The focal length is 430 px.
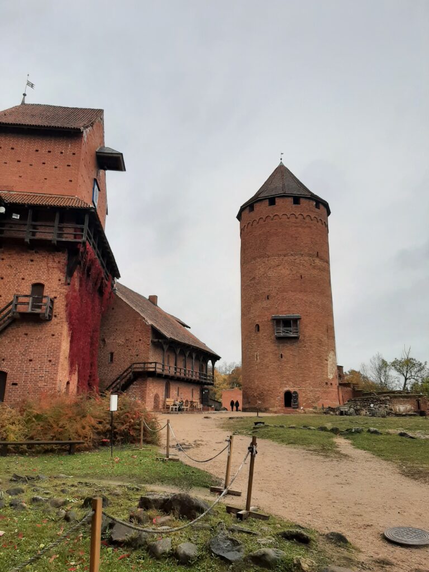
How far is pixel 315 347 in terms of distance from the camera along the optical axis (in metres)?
35.5

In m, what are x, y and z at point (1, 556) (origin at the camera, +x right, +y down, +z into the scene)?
(-2.55, 3.24, 5.20)

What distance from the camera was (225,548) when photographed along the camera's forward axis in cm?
549

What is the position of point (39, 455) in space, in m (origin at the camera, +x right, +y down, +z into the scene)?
(-5.27, 5.12, 13.10)

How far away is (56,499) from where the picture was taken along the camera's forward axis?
7.23 m

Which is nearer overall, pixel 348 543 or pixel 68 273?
pixel 348 543

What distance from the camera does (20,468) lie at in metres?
10.9

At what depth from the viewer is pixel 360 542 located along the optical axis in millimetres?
6500

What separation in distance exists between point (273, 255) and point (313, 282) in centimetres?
414

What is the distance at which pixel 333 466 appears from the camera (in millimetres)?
12188

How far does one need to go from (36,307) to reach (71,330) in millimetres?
1965

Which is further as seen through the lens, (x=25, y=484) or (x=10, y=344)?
(x=10, y=344)

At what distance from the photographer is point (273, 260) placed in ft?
124

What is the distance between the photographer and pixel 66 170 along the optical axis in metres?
22.5

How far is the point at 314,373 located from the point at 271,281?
27.8ft

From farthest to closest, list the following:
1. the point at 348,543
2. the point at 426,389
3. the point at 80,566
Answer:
the point at 426,389, the point at 348,543, the point at 80,566

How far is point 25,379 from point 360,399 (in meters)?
26.3

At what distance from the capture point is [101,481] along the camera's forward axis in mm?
9367

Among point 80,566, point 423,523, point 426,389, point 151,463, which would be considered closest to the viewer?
point 80,566

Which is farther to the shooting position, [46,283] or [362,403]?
[362,403]

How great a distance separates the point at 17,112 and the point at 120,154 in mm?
6177

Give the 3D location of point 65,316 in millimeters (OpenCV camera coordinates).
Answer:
(-6690, 1368, 19500)

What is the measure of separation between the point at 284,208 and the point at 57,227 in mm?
23582
